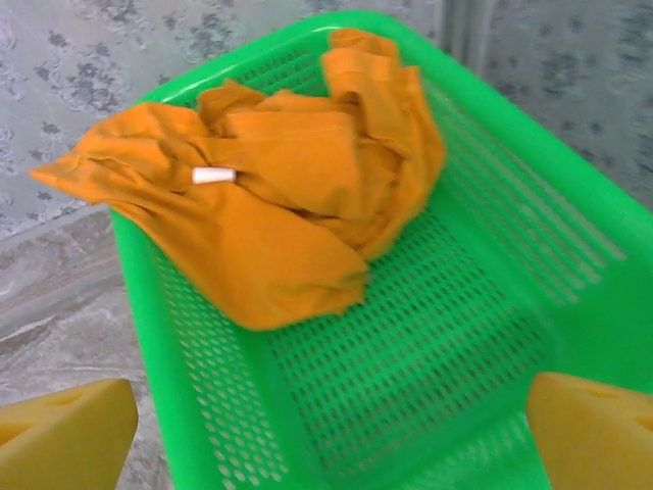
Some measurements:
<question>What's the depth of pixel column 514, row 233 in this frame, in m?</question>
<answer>roughly 0.277 m</answer>
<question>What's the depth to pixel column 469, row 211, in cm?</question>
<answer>roughly 31.3 cm</answer>
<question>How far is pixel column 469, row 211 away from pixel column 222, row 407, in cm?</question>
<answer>roughly 22.6 cm</answer>
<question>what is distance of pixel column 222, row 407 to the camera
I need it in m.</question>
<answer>roughly 0.221 m</answer>
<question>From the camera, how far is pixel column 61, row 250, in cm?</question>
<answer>roughly 39.6 cm</answer>
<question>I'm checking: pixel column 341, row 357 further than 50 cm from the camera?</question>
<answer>no</answer>
